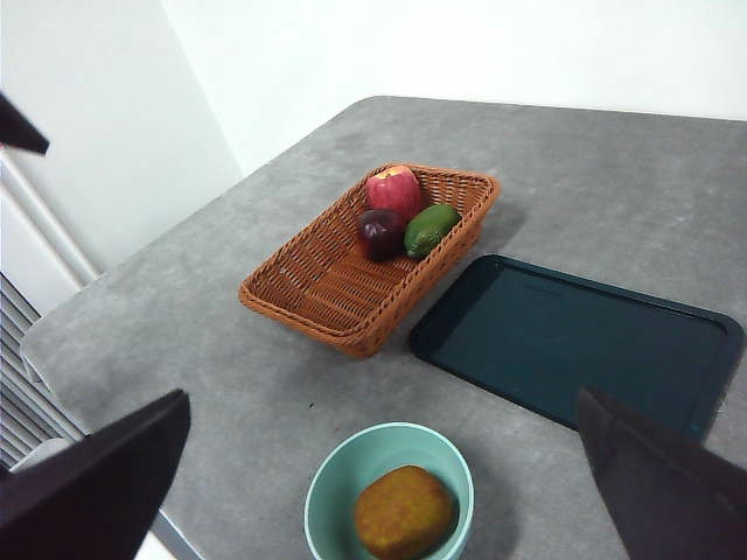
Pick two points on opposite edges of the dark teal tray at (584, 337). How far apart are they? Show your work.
Actual size ≈ 27.2 cm
Edge pixels: (427, 313), (725, 392)
Apparent size = √((725 - 427)² + (392 - 313)²) = 308 px
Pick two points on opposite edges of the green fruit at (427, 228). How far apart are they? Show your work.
Actual size ≈ 7.6 cm
Edge pixels: (405, 251), (451, 205)
Apparent size = √((451 - 405)² + (251 - 205)²) = 65 px
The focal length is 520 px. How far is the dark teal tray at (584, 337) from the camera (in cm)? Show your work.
Distance from the camera = focal length × actual size / apparent size = 520 × 27.2 / 308 = 45.9 cm
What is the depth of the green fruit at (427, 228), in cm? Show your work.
Distance from the camera = focal length × actual size / apparent size = 520 × 7.6 / 65 = 60.8 cm
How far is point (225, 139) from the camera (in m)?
1.627
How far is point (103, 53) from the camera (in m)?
1.315
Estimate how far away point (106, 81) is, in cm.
134.3
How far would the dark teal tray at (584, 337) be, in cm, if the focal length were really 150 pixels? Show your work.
Distance from the camera = focal length × actual size / apparent size = 150 × 27.2 / 308 = 13.2 cm
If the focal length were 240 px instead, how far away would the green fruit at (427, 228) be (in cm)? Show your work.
Distance from the camera = focal length × actual size / apparent size = 240 × 7.6 / 65 = 28.1 cm
